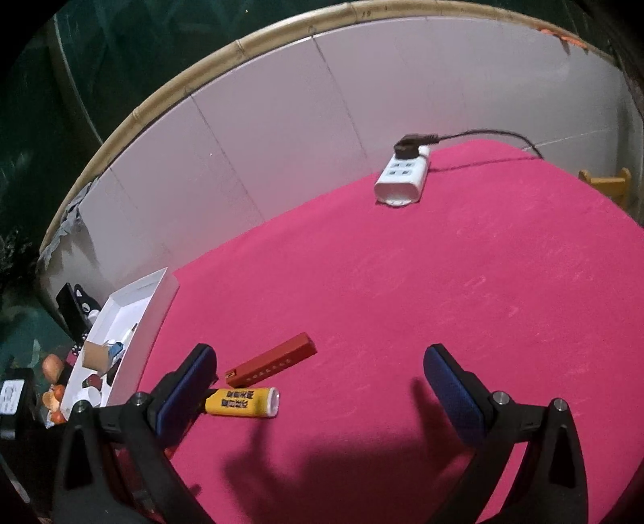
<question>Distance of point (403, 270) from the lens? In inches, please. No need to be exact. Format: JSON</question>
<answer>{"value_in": 8}</answer>
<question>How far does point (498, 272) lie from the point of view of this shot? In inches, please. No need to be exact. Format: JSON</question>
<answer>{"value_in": 6}</answer>
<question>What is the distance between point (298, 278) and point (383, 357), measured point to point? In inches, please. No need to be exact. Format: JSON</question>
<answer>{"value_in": 5}</answer>
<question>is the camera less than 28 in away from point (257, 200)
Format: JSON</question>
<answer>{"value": true}</answer>
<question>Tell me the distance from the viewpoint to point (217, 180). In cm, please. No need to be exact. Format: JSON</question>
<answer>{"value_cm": 35}</answer>
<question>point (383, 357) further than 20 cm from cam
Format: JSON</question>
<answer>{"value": false}</answer>
